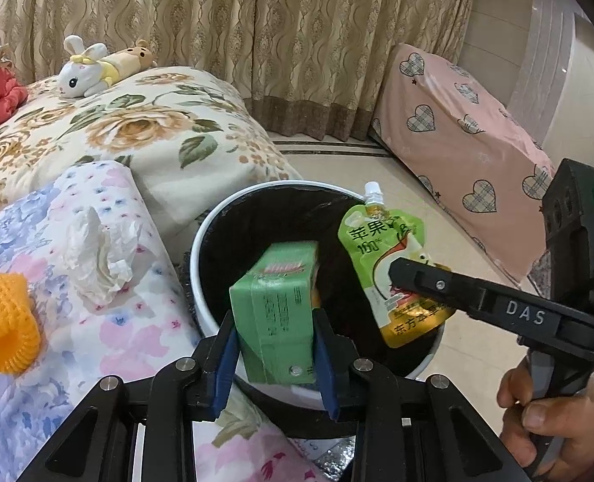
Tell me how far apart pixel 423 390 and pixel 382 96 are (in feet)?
6.137

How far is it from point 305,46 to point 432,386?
1608 mm

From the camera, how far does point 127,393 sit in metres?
0.058

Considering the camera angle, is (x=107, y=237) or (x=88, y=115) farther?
(x=88, y=115)

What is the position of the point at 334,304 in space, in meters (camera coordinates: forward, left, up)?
(0.277, -0.042, -0.068)

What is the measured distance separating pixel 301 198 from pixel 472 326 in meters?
0.979

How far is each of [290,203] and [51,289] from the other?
0.780ft

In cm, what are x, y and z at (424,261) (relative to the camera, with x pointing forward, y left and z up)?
(15.9, -8.5, -1.3)

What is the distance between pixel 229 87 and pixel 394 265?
100.6 centimetres

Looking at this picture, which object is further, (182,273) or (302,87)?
(302,87)

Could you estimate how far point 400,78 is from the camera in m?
1.346

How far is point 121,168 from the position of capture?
28.5cm

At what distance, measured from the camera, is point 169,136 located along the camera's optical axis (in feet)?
1.097

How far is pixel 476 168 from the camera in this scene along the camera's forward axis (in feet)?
3.613

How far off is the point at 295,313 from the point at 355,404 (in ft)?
0.139

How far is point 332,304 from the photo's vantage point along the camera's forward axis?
28.0 centimetres

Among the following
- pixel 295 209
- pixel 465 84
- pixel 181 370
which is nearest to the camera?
pixel 181 370

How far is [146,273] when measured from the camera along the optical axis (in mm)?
183

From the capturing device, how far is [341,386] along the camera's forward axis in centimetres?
6.8

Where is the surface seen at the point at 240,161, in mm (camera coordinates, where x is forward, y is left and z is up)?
(376, 84, 120)

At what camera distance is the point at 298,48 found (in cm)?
117.6

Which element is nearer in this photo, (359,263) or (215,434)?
(215,434)

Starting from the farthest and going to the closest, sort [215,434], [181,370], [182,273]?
[182,273] > [215,434] > [181,370]
